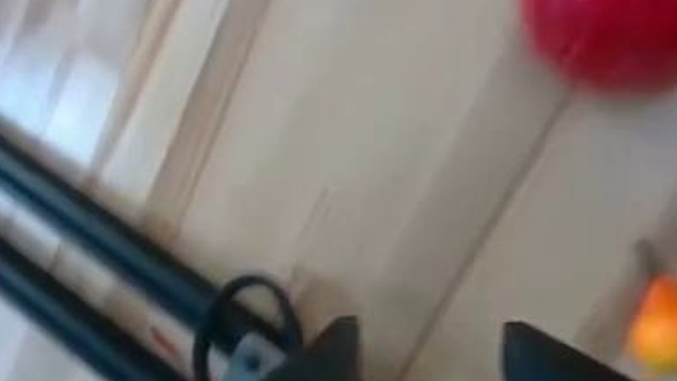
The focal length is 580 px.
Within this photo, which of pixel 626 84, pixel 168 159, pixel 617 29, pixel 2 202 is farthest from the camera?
pixel 2 202

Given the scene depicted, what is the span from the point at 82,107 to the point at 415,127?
19.4 centimetres

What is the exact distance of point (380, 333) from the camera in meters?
0.270

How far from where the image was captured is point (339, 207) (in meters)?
0.278

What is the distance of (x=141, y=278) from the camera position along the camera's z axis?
1.004ft

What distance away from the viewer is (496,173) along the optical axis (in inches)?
9.77

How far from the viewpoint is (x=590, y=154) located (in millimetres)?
233

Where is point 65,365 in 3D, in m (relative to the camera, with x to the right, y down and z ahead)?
(-0.159, 0.102, 0.338)

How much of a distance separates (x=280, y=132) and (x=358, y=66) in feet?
0.165

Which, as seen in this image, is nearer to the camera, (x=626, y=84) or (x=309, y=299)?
(x=626, y=84)

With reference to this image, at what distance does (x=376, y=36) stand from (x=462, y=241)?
0.331ft

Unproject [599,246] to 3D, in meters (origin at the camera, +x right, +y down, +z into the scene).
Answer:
(0.109, 0.023, 0.231)

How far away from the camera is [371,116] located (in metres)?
0.270

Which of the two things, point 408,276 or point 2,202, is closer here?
point 408,276

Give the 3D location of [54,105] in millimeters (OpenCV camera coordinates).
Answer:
(-162, -48, 347)

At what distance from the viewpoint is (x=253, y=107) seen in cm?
29.5

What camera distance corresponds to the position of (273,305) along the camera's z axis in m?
0.293

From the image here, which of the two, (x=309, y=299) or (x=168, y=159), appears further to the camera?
(x=168, y=159)

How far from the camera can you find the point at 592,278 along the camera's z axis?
232 millimetres

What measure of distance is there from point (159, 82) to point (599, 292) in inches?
9.51

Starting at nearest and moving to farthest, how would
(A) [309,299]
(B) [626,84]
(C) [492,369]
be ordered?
(B) [626,84], (C) [492,369], (A) [309,299]

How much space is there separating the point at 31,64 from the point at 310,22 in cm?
17.9

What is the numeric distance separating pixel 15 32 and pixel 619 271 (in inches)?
13.86
